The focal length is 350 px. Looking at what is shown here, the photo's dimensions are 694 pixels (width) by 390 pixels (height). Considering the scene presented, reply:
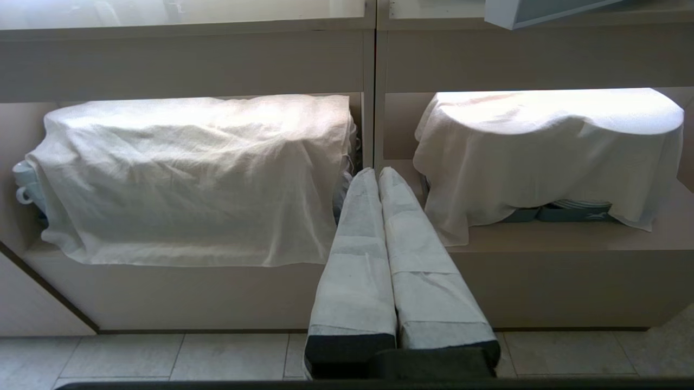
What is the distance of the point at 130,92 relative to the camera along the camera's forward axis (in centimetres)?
54.1

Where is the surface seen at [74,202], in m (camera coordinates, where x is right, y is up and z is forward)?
(-0.645, -0.006, 0.829)

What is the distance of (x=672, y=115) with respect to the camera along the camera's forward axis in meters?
0.729

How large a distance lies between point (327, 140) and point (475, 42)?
38.1 cm

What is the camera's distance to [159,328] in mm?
1100

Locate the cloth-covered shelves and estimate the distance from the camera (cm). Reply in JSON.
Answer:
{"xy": [184, 173], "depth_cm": 79.5}

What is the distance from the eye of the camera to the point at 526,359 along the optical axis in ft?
3.433

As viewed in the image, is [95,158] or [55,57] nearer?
[55,57]

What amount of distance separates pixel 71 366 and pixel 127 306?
0.305 m

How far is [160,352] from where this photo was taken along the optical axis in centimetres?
109.2

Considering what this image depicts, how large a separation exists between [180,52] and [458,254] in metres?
0.682

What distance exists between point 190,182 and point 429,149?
55.4 cm

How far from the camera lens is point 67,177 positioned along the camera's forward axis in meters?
0.808

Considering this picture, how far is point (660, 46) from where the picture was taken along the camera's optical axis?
48.0 cm

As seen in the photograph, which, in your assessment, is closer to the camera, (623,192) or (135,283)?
(623,192)

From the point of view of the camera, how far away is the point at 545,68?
1.655ft

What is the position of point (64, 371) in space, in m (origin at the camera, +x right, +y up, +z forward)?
(-0.859, -0.523, 1.067)

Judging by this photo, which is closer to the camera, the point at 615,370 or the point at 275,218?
the point at 275,218
